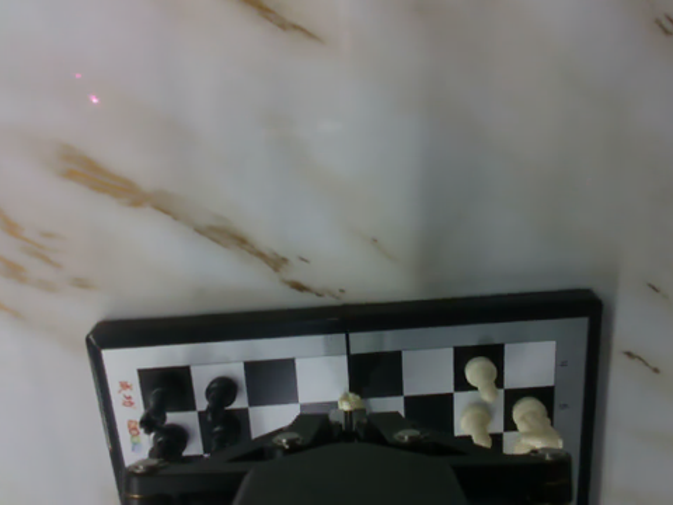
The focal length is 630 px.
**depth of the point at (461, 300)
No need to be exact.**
around 27cm

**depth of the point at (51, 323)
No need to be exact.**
around 28cm

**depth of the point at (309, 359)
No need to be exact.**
around 27cm

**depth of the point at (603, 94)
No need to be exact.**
around 25cm

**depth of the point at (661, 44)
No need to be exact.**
around 24cm

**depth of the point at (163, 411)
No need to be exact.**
around 26cm

